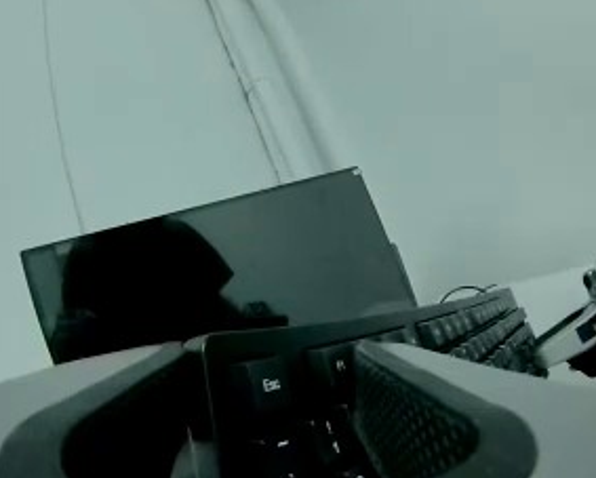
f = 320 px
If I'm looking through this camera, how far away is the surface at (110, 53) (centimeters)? ~61.0 centimeters
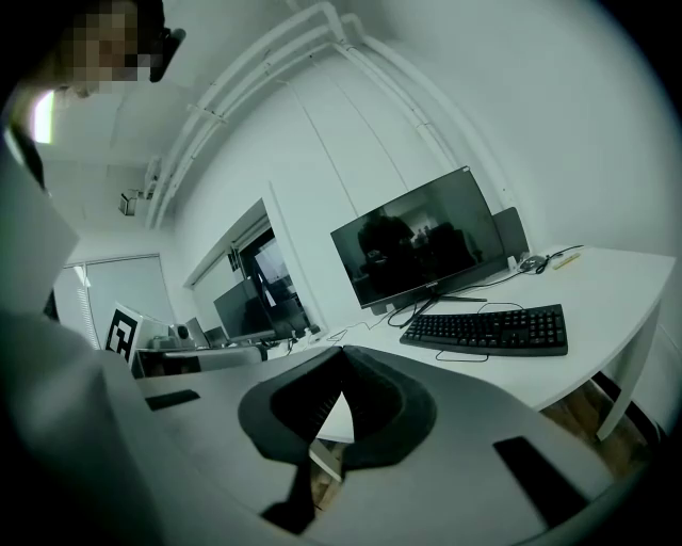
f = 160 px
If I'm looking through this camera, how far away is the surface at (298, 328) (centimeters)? ~97.2 centimeters
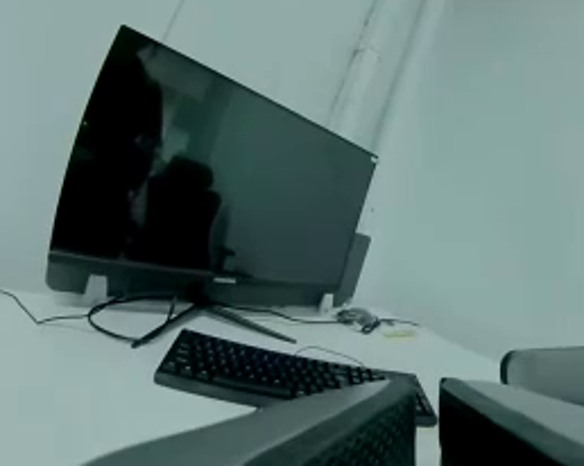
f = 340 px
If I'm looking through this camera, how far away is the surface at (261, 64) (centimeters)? ~87.6 centimeters
